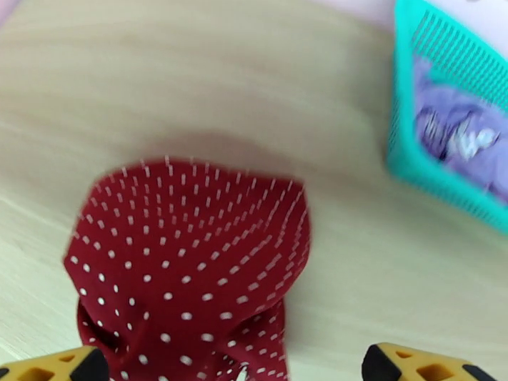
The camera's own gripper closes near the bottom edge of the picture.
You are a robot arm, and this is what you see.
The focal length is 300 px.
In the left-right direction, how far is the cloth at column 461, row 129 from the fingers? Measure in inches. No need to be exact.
Right: 12 inches.
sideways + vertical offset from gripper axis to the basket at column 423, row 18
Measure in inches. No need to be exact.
Right: 10 inches / up: 8 inches.
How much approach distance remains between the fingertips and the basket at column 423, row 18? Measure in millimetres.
277 millimetres.
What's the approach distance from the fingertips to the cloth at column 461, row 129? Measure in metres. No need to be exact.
0.24 metres.
